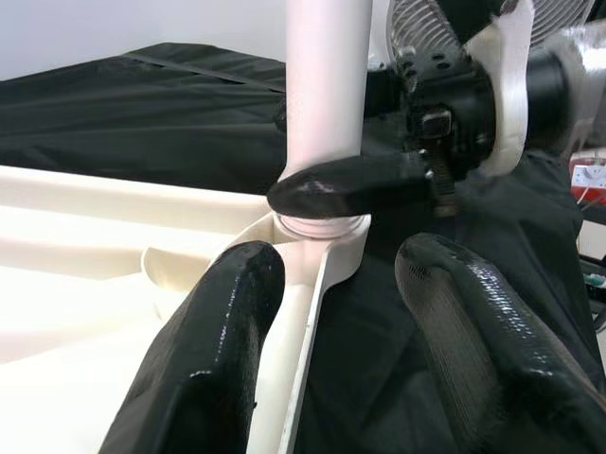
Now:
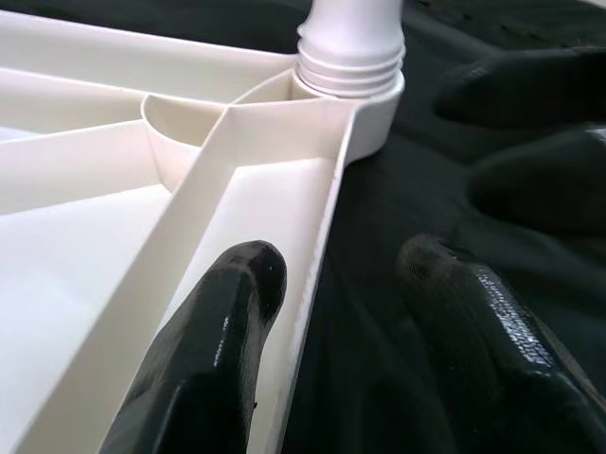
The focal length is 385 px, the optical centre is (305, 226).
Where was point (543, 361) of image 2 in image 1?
on the gripper
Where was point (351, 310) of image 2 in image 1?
[337, 424]
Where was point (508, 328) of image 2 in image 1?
on the gripper
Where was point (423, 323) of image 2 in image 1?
on the gripper
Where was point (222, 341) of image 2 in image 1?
on the gripper
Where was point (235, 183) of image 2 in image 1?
hidden
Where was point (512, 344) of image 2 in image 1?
on the gripper
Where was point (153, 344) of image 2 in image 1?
on the gripper
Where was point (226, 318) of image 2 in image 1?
on the gripper
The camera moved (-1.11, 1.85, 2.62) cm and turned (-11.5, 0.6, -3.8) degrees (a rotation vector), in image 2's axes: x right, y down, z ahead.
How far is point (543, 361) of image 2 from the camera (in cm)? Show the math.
Same point in image 1: it moves with the camera, so can't triangulate
Estimated depth: about 5.6 cm
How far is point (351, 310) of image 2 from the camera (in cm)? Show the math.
Same point in image 1: (337, 424)
Lens distortion: small
Without the rotation = (337, 424) rotated by (11.5, -0.6, 3.8) degrees = (321, 336)
Disparity in x = 321 - 351 = -30 px
Pixels from centre = 321 - 305 = 16 px
Depth = (focal length * move right - pixels from centre * move ahead) / disparity = (385 * (-1.11) - 16 * 2.62) / (-30) = (-427.35 - 41.92) / (-30) = -469.27 / (-30) = 15.6 cm
